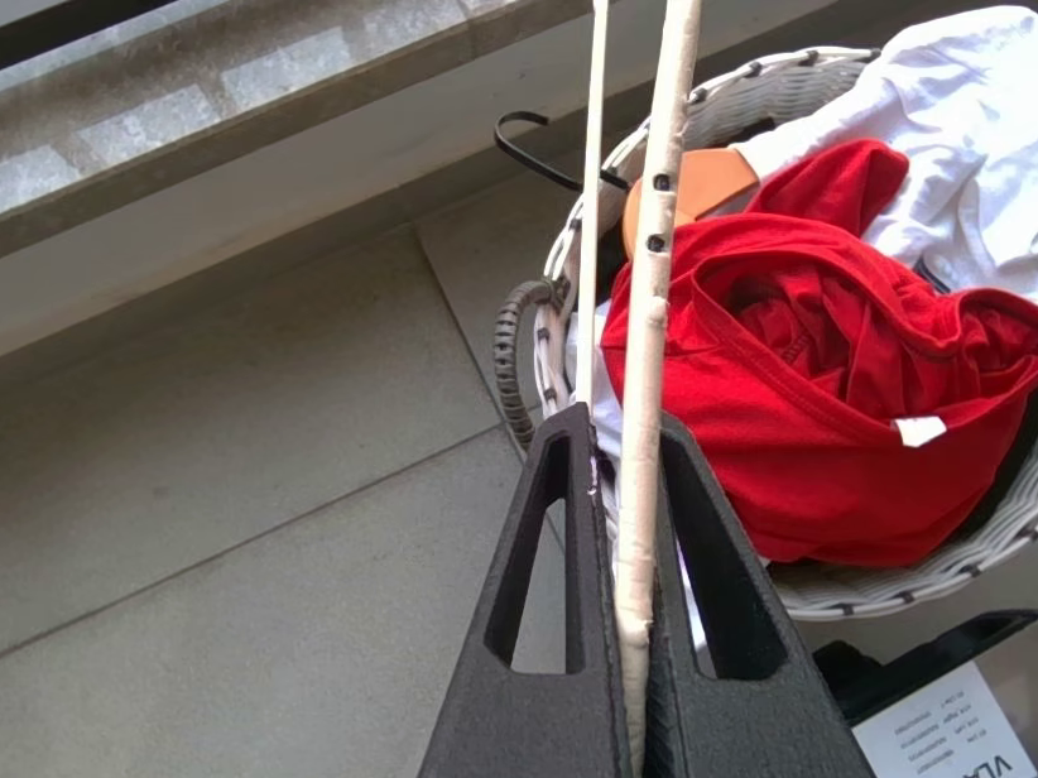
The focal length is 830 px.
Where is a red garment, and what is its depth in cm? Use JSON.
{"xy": [818, 345], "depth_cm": 44.9}
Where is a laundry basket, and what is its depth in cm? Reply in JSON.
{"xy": [784, 83], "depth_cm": 55.9}
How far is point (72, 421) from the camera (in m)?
0.86
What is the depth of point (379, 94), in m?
0.66
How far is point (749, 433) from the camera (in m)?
0.45
